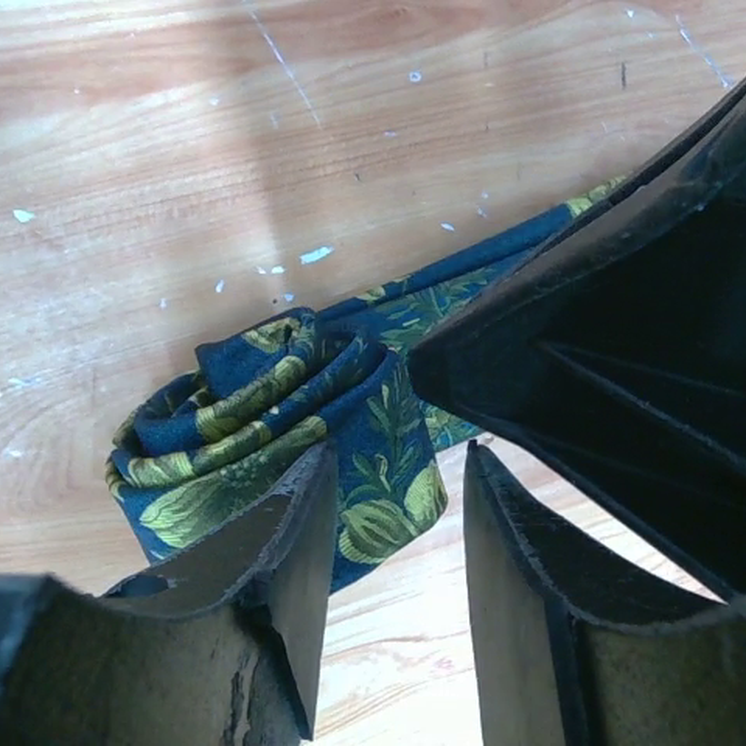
Determine whether the fabric @ [300, 381] is within 0.05 metres of the end-effector fingertips. Answer yes or no.
Answer: Yes.
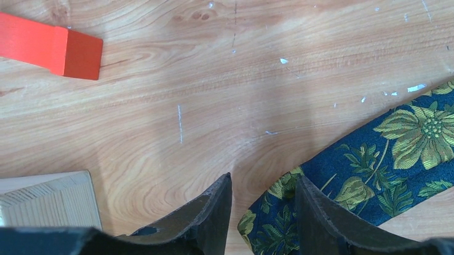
Determine whether the fabric @ [448, 135] is within 0.04 metres of the end-effector fingertips. Answer yes or no.
Answer: No.
